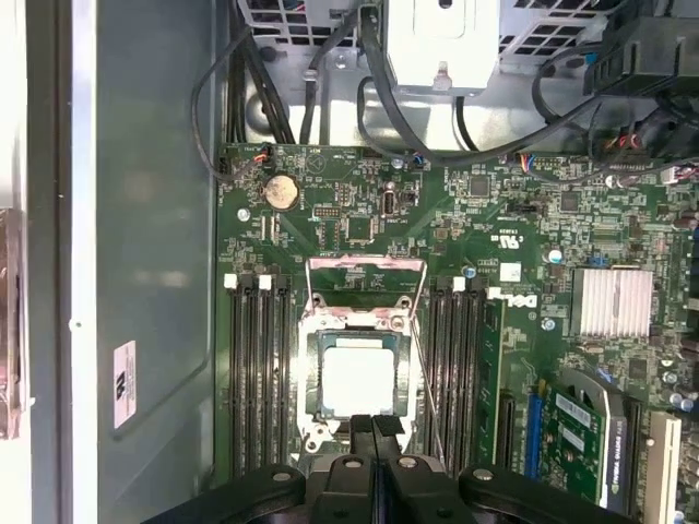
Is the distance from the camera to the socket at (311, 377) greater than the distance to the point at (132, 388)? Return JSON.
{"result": true}
